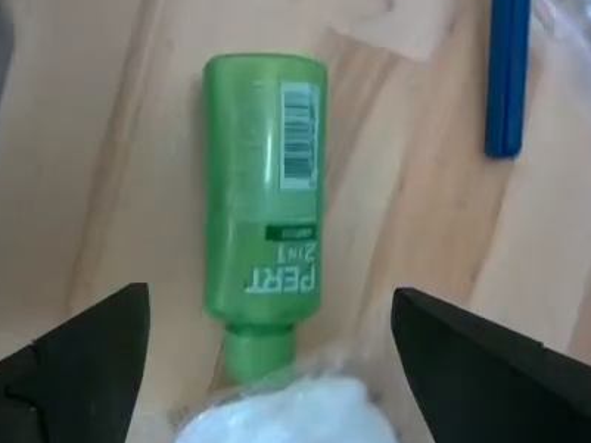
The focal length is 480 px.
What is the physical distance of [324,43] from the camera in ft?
0.546

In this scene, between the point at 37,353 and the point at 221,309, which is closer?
the point at 37,353

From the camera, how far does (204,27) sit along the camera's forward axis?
156mm

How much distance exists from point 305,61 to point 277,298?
0.228 ft

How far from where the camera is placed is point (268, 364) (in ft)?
0.475

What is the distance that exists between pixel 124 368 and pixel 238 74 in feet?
0.288

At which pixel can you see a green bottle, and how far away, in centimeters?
(261, 205), 13.8 centimeters

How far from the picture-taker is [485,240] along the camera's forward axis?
187mm

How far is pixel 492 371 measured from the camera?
7.7 cm

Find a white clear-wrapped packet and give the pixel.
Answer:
(292, 431)

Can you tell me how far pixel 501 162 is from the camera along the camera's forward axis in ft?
0.611

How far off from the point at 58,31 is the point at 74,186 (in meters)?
0.050

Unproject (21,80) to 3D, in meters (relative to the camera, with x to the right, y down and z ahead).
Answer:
(-0.088, -0.045, 0.142)

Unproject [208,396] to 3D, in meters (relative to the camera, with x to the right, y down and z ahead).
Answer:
(-0.031, 0.061, 0.164)

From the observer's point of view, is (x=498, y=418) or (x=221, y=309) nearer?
(x=498, y=418)

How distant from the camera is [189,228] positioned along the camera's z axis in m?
0.158

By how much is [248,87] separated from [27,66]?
7.3cm

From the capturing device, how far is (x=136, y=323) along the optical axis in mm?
90

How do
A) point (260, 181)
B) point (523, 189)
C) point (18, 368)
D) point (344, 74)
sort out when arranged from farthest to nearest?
1. point (523, 189)
2. point (344, 74)
3. point (260, 181)
4. point (18, 368)
